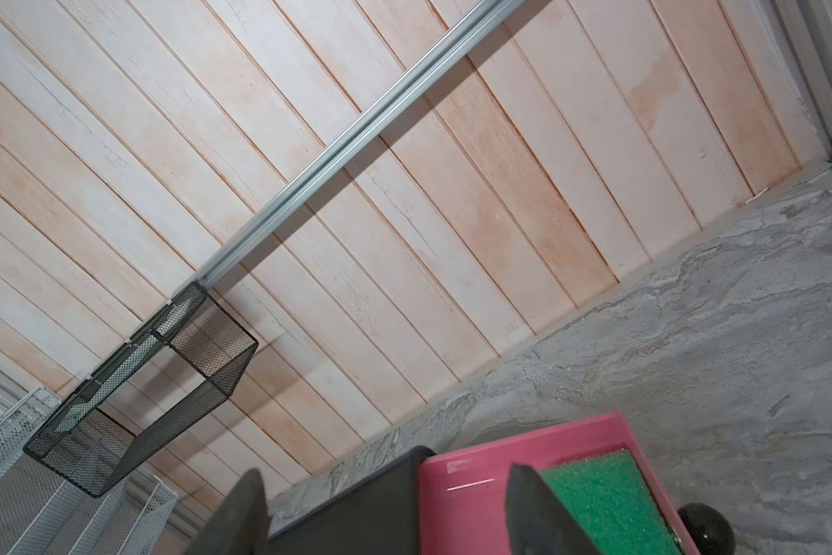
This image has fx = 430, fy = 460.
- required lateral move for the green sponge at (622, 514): right
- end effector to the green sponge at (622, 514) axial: 0.117 metres
